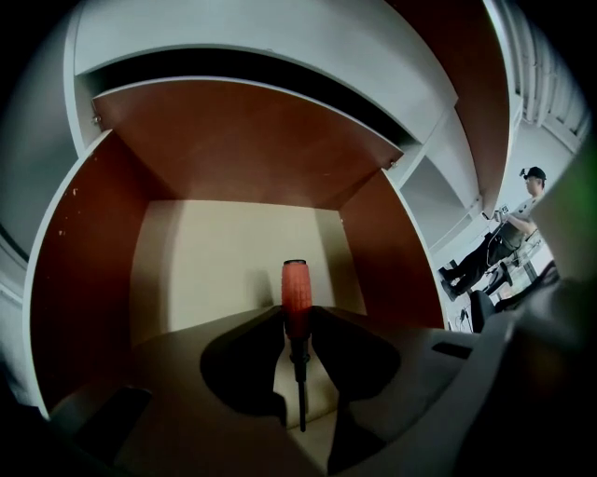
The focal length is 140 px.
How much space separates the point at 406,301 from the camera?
0.396ft

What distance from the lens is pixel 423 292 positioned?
105 millimetres

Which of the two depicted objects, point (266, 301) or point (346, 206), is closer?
point (266, 301)

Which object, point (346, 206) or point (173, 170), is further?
point (346, 206)

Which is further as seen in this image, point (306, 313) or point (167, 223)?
point (167, 223)

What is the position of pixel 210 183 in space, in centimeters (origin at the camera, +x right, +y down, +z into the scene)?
(-9.1, -5.8, 12.9)

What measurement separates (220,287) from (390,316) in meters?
0.189

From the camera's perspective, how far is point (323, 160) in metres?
0.129

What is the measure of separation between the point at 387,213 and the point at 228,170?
0.175 meters

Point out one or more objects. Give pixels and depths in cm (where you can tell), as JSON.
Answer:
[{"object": "screwdriver", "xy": [294, 284], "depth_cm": 10.6}, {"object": "open drawer", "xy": [89, 279]}]

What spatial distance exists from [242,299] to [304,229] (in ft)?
0.367

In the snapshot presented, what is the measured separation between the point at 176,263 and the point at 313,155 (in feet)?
0.560

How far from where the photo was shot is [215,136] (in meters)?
0.087

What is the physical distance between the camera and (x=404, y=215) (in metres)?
0.126

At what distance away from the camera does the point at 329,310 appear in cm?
8.7

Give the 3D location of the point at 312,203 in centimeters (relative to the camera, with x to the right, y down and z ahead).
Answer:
(2.2, -5.0, 19.4)

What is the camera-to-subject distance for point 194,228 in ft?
0.440

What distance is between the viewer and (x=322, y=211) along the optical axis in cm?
20.9
